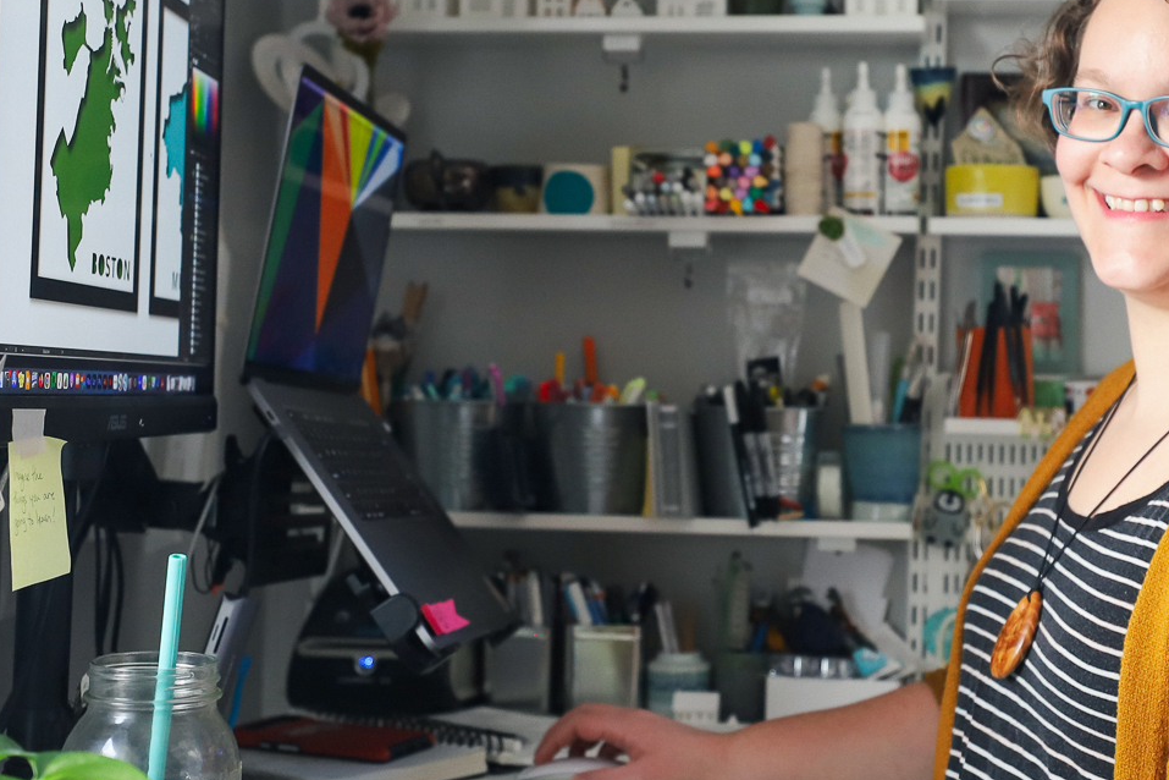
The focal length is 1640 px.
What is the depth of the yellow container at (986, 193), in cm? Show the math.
Opposite edges: (945, 189), (1038, 190)
True size ≈ 12.8 cm
Size in pixels = √((1038 - 945)² + (190 - 189)²) = 93 px
Distance = focal length × true size / size in pixels = 1640 × 12.8 / 93 = 225.7 cm
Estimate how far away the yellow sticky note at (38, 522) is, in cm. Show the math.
Opposite edges: (34, 439), (42, 582)
True size ≈ 9.4 cm
Size in pixels = √((42 - 34)² + (582 - 439)²) = 143 px
Distance = focal length × true size / size in pixels = 1640 × 9.4 / 143 = 107.8 cm
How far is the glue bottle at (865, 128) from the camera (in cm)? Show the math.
Opposite edges: (862, 61), (862, 214)
True size ≈ 21.0 cm
Size in pixels = 214 - 61 = 153 px
Distance = focal length × true size / size in pixels = 1640 × 21.0 / 153 = 225.1 cm
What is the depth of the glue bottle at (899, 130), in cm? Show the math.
Opposite edges: (902, 65), (898, 214)
True size ≈ 20.6 cm
Size in pixels = √((902 - 898)² + (214 - 65)²) = 149 px
Distance = focal length × true size / size in pixels = 1640 × 20.6 / 149 = 226.7 cm
